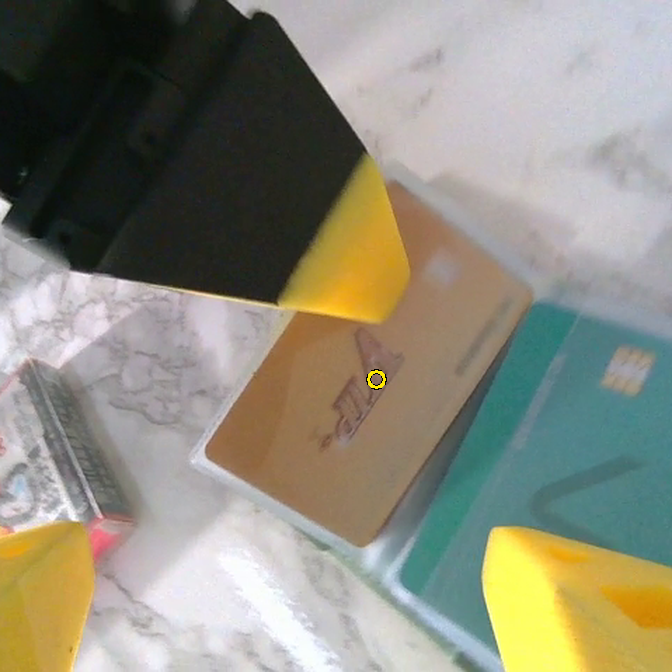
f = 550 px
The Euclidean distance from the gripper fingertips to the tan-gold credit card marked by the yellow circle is 6.4cm.
